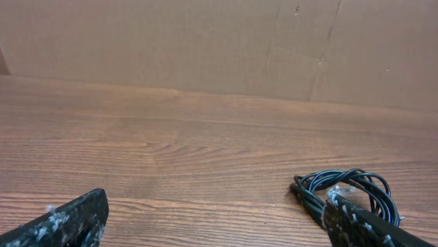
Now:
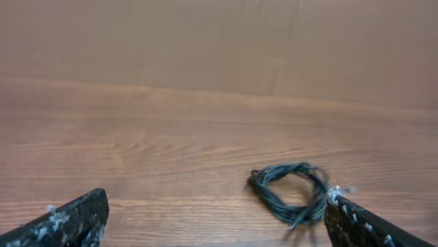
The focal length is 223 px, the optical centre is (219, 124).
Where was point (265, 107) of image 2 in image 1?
[302, 112]
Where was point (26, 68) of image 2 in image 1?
[68, 72]
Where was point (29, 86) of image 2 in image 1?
[69, 88]
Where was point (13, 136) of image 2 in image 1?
[52, 131]
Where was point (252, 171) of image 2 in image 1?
[295, 177]
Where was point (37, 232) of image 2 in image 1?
on the gripper
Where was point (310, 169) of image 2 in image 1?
[365, 176]
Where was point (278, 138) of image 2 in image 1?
[320, 144]
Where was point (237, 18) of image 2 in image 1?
[274, 18]
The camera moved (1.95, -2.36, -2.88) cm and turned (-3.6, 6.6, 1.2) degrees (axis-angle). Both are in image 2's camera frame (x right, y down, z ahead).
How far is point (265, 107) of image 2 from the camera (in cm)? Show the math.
Match in image 1: (302, 112)
Lens distortion: small
Without the rotation = (302, 112) rotated by (3.6, -6.6, -1.2) degrees = (274, 97)
Shift in y = 97 - 107 = -10 px
Pixels from centre = 97 - 124 = -27 px
Depth = (focal length * move down - pixels from centre * move ahead) / shift = (223 * (-2.36) - (-27) * (-2.88)) / (-10) = (-526.28 - 77.76) / (-10) = -604.04 / (-10) = 60.4 cm
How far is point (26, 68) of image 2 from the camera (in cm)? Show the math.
Match in image 1: (68, 72)
Lens distortion: small
Without the rotation = (68, 72) rotated by (3.6, -6.6, -1.2) degrees = (23, 55)
Shift in y = 55 - 68 = -13 px
Pixels from centre = 55 - 124 = -69 px
Depth = (focal length * move down - pixels from centre * move ahead) / shift = (223 * (-2.36) - (-69) * (-2.88)) / (-13) = (-526.28 - 198.72) / (-13) = -725 / (-13) = 55.8 cm
